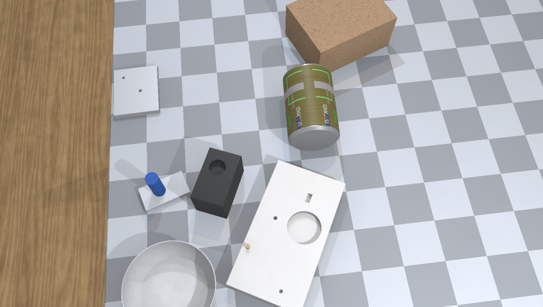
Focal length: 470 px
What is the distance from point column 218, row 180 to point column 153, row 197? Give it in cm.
11 cm
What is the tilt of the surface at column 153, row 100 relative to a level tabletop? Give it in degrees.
0°
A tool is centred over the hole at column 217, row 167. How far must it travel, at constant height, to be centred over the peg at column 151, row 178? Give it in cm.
9 cm
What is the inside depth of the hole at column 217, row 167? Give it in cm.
1 cm
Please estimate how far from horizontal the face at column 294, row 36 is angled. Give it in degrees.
90°
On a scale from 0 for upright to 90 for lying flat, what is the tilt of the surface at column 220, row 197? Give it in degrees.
90°
